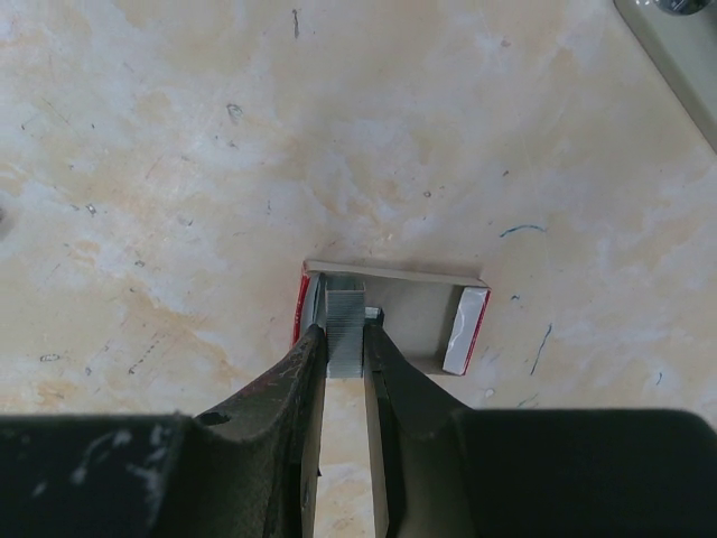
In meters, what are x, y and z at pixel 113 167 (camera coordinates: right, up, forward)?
(-0.076, 0.032, 0.134)

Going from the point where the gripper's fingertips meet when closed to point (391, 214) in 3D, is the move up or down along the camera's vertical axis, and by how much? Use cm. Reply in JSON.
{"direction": "up", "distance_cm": 4.0}

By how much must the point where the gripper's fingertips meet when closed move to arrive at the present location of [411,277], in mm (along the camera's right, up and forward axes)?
(23, 18, 10)

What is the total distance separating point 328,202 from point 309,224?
1.0cm

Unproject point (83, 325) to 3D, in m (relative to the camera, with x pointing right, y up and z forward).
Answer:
(-0.096, -0.018, 0.151)

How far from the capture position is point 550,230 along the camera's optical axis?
0.164m

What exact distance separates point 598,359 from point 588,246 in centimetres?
5.5

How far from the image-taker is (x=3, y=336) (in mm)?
148

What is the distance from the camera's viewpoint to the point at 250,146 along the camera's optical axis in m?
0.138

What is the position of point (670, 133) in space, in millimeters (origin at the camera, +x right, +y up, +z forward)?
(113, 50, 157)

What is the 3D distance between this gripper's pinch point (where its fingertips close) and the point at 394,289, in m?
0.024

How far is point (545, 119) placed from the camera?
5.84 inches

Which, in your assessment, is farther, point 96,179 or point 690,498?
point 96,179

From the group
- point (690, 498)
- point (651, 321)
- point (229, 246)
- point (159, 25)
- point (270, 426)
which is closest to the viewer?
point (690, 498)

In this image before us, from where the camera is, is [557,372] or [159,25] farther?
[557,372]

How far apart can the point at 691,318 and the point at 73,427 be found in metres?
0.230

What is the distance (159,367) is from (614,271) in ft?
0.592

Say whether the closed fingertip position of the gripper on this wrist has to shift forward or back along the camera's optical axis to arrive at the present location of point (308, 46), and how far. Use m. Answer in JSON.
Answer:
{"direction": "back", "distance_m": 0.019}

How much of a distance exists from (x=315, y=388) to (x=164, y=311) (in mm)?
75

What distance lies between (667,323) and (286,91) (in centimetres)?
18.3

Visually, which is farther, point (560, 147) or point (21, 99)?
point (560, 147)

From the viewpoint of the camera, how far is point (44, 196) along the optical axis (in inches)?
5.29

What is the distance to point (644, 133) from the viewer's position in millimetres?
156

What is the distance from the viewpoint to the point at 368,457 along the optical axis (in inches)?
7.55

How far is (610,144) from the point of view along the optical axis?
15.5 cm

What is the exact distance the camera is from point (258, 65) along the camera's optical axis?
0.130 meters

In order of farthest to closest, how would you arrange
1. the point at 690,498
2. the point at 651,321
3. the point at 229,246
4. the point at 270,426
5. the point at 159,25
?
1. the point at 651,321
2. the point at 229,246
3. the point at 159,25
4. the point at 270,426
5. the point at 690,498
